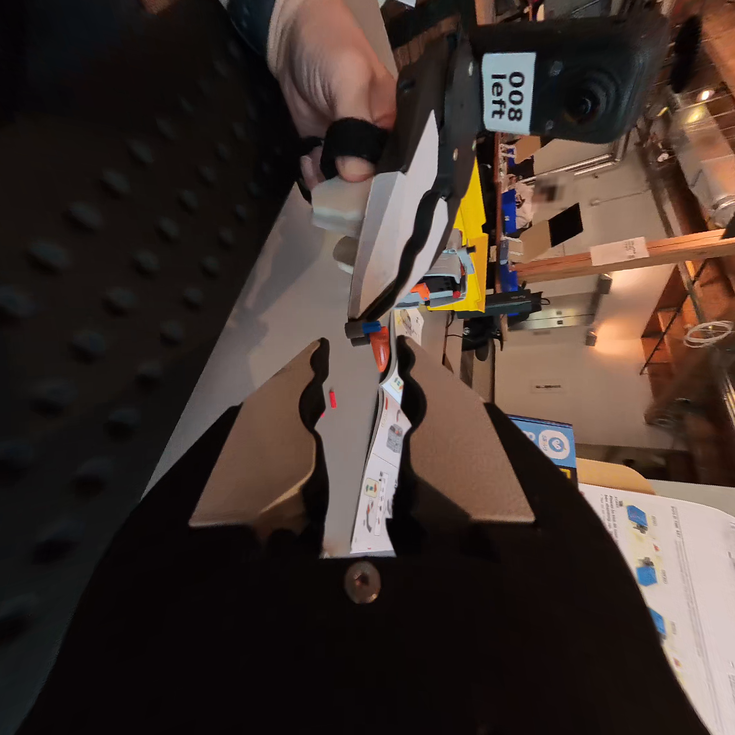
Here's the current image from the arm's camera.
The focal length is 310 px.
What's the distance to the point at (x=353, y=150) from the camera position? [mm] 145 mm
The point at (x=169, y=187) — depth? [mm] 146 mm
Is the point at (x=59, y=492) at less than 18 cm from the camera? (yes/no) Yes
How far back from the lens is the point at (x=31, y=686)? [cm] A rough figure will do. 10 cm
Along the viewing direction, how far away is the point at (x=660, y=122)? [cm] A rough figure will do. 477 cm
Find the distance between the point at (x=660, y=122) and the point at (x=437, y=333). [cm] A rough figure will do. 707 cm
